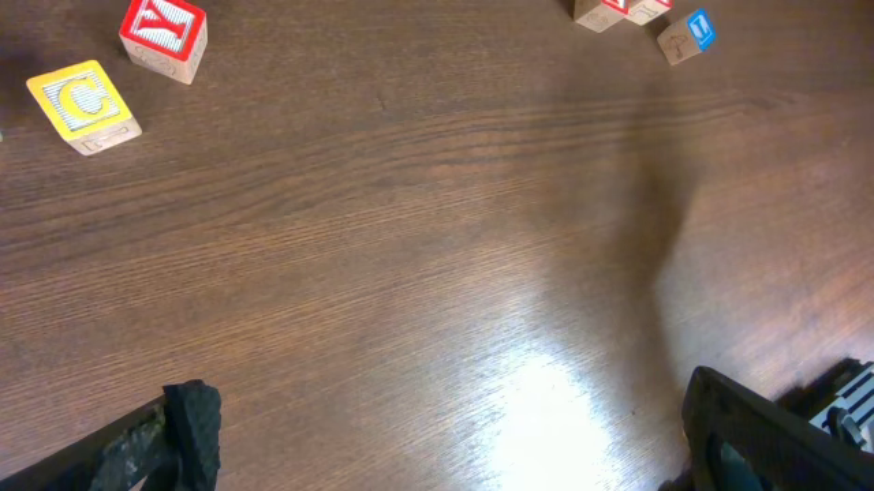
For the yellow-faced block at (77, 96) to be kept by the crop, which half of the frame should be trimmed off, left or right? right
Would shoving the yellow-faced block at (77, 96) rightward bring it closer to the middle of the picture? yes
